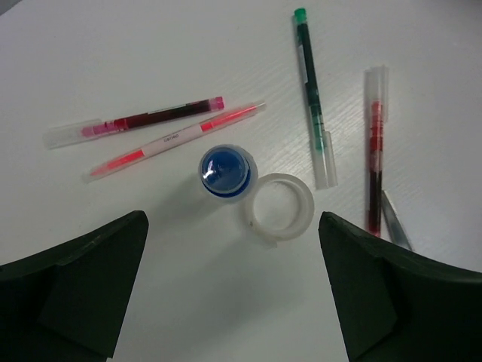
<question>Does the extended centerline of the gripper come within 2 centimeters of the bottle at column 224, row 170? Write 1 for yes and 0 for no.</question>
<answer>0</answer>
